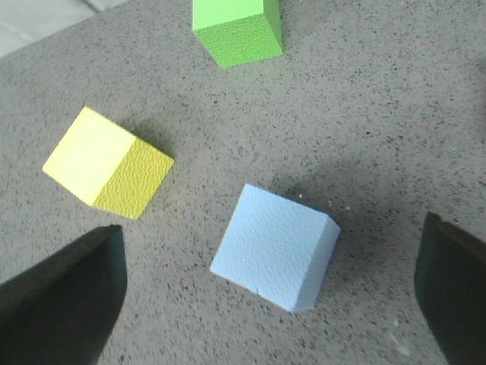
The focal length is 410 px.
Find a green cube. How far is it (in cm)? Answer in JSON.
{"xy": [237, 22], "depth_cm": 32.2}
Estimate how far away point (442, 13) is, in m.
0.337
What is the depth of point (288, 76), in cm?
36.0
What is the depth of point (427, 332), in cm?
26.7
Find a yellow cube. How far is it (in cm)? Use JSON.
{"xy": [114, 171], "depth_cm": 30.8}
